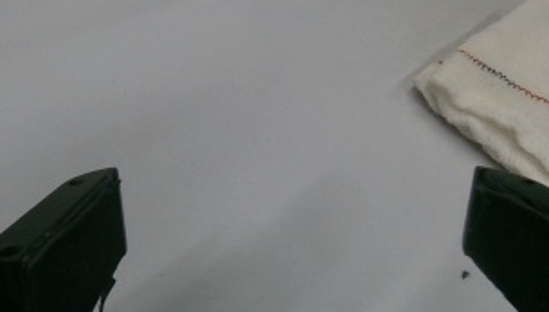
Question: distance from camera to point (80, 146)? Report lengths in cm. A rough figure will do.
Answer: Point (80, 146) is at a depth of 15 cm.

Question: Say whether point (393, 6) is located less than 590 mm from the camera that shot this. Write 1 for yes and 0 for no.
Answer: 1

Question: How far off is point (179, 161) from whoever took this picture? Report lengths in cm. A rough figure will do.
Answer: The range from the camera to point (179, 161) is 15 cm.

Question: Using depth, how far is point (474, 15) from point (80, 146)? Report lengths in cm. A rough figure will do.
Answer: The direct distance between point (474, 15) and point (80, 146) works out to 25 cm.

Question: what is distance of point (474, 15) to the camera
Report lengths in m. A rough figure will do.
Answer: Point (474, 15) appears at a camera distance of 0.26 m.

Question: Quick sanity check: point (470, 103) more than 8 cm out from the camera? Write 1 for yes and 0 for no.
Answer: 1

